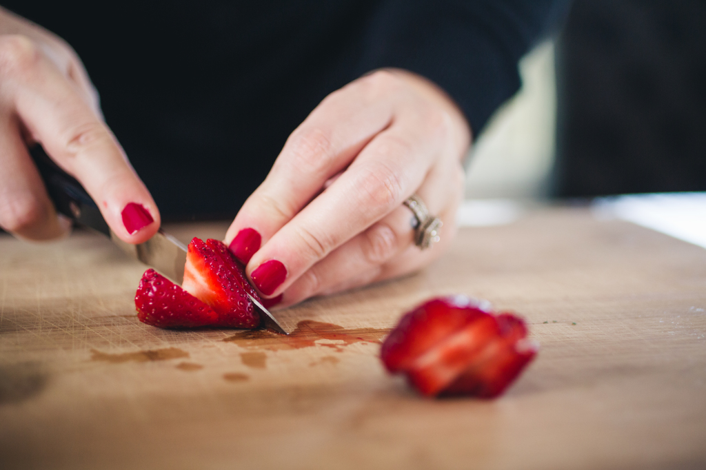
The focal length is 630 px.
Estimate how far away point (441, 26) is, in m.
0.33
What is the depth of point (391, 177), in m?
0.24
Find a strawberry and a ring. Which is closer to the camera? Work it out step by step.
Strawberry: at (458, 348), depth: about 16.6 cm
Ring: at (422, 222), depth: about 26.4 cm
Compare the depths: 16.6 < 26.4
Closer to the camera: strawberry
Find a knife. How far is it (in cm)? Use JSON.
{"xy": [91, 218], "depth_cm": 25.4}
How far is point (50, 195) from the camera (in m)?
0.27
